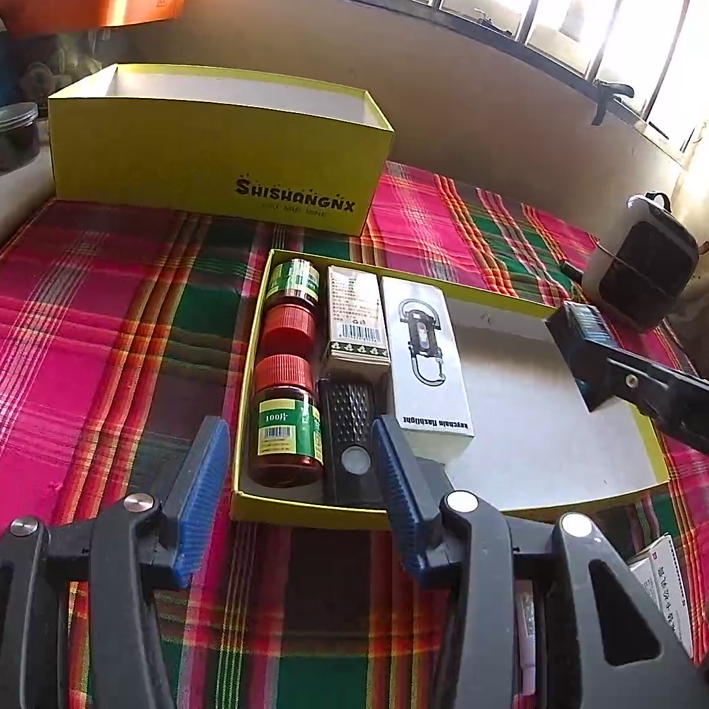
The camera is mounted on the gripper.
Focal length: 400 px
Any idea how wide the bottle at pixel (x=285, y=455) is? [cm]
2.8cm
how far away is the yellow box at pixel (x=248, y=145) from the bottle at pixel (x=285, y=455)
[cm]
21.7cm
